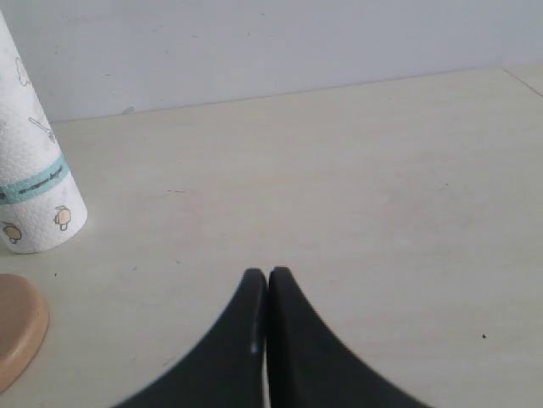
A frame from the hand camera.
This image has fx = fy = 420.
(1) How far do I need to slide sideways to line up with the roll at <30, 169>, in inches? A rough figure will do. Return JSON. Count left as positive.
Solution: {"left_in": 8}
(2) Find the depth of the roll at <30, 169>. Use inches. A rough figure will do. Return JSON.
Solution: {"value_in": 15}
